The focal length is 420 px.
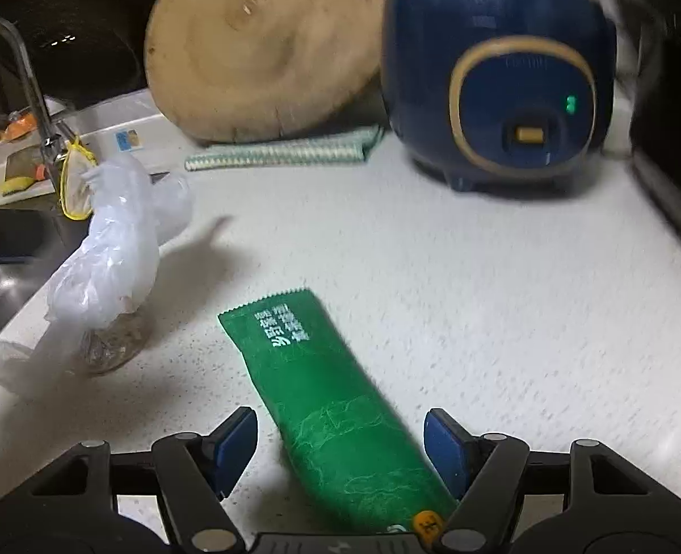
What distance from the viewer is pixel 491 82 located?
0.867 ft

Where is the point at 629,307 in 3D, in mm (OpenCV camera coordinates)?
(183, 15, 223)

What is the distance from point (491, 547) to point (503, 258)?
251 mm

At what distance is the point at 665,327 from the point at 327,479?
22.0cm

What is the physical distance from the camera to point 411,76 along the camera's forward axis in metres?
0.310

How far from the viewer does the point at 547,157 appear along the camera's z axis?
291 mm

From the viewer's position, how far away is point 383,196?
37.2 cm

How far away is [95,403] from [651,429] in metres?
0.302

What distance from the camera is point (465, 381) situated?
199 millimetres

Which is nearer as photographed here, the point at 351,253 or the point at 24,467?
the point at 24,467

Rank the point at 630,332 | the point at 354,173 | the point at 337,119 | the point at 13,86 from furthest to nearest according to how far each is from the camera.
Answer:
the point at 13,86 → the point at 337,119 → the point at 354,173 → the point at 630,332

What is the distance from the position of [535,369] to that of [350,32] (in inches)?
15.84

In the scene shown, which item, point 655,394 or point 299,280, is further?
point 299,280

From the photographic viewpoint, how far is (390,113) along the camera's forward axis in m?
0.372

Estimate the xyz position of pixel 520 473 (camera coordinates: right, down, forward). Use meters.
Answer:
(0.036, 0.039, 0.073)

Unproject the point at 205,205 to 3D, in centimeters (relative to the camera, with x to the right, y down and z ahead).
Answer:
(-13.6, -7.4, 41.2)

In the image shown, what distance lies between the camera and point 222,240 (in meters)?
0.347

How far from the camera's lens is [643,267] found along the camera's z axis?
25.2cm

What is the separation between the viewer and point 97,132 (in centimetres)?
65.3

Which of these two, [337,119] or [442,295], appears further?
[337,119]

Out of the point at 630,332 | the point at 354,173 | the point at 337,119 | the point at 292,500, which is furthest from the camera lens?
the point at 337,119

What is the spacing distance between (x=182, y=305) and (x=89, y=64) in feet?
1.962

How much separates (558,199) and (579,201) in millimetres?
21
